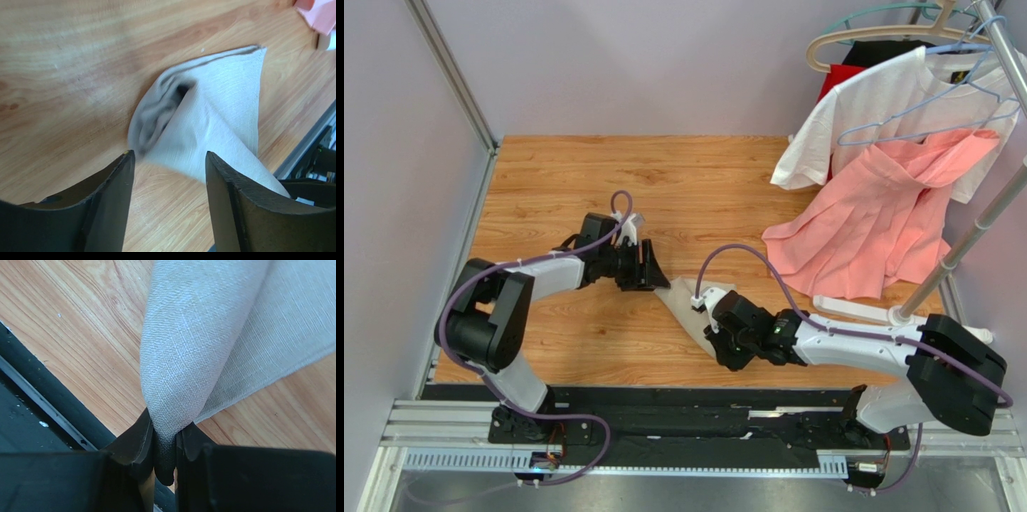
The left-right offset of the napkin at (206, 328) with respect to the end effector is 19 millimeters right.
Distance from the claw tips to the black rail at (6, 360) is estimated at 143 millimeters.
